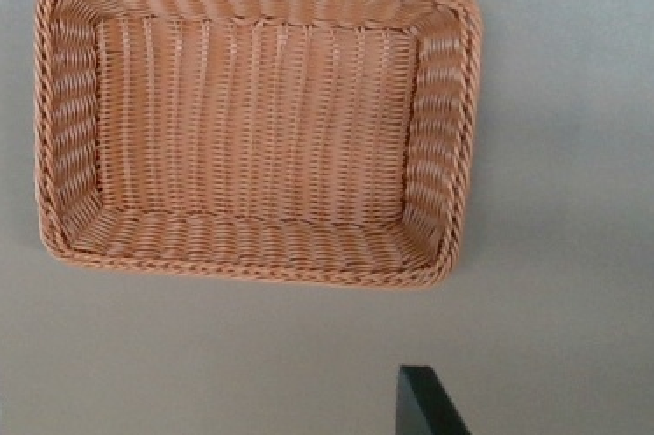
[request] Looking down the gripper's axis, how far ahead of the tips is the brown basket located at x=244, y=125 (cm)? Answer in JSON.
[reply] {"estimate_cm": 43.8}
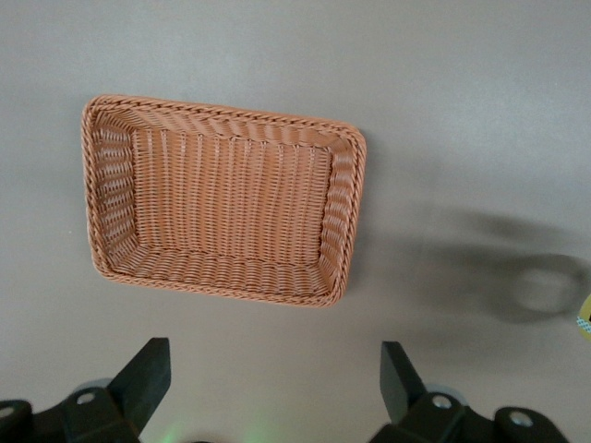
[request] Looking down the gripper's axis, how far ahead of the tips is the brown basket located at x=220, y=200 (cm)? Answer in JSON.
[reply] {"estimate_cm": 35.3}
